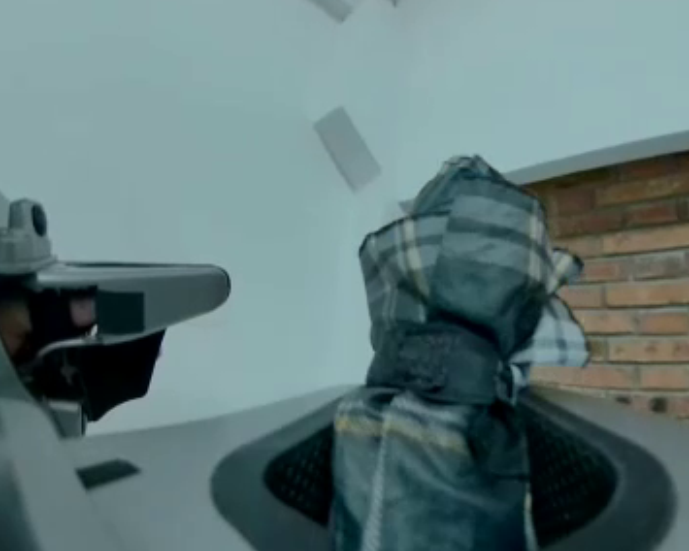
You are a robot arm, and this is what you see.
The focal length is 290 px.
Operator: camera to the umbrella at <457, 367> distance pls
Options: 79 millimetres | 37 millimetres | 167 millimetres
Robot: 79 millimetres
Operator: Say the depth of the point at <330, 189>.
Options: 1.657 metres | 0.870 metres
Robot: 0.870 metres
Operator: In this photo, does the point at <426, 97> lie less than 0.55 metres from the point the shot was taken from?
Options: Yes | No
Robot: No
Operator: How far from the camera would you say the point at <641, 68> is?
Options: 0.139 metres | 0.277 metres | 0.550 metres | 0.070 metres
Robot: 0.277 metres
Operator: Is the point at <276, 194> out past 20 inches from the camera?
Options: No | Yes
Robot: Yes
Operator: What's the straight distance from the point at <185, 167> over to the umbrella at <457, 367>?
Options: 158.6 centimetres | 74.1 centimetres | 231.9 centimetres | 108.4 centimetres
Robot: 74.1 centimetres
